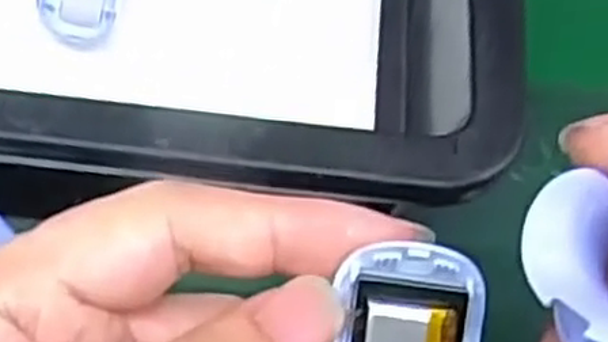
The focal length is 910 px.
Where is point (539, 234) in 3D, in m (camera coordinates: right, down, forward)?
(0.042, 0.011, 0.172)

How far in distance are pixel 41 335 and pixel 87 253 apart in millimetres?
18

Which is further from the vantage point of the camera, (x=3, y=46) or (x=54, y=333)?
(x=3, y=46)

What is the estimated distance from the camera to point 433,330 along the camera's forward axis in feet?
0.600

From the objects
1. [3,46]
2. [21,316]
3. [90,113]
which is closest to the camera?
[21,316]

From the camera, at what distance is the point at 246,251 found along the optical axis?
185 mm

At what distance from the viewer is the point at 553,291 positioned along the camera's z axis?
0.542ft

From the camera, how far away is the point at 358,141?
24.7 centimetres

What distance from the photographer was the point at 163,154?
23.7cm

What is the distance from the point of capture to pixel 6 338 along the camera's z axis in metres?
0.166

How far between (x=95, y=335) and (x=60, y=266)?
1.6cm

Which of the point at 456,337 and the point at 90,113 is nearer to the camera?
the point at 456,337

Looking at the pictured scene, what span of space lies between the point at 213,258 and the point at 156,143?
62 millimetres

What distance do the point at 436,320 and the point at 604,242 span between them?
0.112ft

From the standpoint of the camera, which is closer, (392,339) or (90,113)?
(392,339)

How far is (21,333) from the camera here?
168 millimetres

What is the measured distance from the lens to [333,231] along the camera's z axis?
0.612 ft

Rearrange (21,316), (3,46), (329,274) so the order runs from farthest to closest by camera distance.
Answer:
(3,46) > (329,274) > (21,316)

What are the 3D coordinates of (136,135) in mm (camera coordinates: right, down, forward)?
(-44, -9, 238)

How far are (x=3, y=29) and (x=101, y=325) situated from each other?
0.244 m

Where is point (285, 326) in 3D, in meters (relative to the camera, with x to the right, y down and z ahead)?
(-0.004, 0.030, 0.181)

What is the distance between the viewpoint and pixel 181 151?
23.9cm

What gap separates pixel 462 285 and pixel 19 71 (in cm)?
26.6
